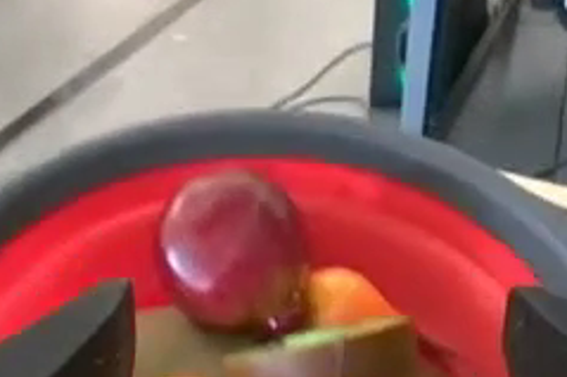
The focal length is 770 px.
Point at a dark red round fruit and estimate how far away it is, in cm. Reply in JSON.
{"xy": [233, 247], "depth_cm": 21.3}
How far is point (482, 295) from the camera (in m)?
0.238
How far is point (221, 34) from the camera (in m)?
2.667
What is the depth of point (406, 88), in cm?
154.5
